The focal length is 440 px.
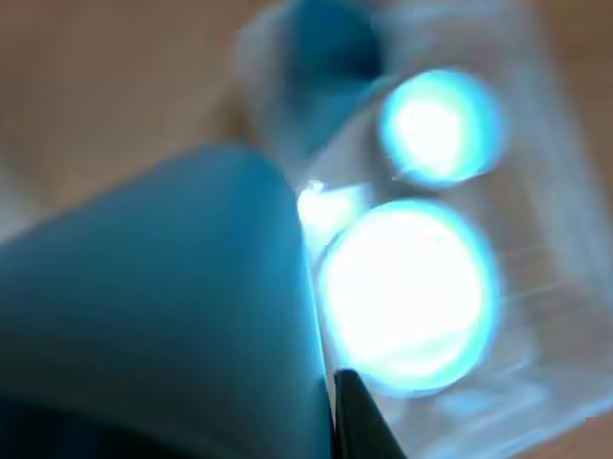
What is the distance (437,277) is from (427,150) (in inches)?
5.33

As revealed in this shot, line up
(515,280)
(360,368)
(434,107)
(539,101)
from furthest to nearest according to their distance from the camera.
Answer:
(539,101) > (515,280) > (434,107) > (360,368)

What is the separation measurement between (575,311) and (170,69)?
1.780ft

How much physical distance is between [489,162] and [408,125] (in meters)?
0.15

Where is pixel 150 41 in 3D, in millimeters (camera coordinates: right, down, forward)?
(-165, -199, 470)

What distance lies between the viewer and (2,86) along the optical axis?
42.8cm

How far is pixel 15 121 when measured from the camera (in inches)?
16.66

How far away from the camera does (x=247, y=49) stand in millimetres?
492

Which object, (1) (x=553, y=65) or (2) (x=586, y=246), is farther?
(1) (x=553, y=65)

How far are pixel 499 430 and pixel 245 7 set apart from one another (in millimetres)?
547

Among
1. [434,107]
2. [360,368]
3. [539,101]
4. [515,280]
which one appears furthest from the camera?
[539,101]

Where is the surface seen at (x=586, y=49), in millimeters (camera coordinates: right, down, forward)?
(407, -263, 609)

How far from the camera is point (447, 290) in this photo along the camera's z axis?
45.8cm

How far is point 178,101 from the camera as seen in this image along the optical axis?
46.2cm

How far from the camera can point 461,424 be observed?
449 mm

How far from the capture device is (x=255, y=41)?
496 mm

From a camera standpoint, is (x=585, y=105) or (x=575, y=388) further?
(x=585, y=105)

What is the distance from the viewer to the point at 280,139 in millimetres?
477

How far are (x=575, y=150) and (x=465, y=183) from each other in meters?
0.18

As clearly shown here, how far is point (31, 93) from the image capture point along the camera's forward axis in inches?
17.01

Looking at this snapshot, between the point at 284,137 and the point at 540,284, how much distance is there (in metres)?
0.35

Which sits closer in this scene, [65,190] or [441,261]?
[65,190]

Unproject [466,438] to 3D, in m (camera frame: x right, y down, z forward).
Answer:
(0.168, 0.219, 0.447)
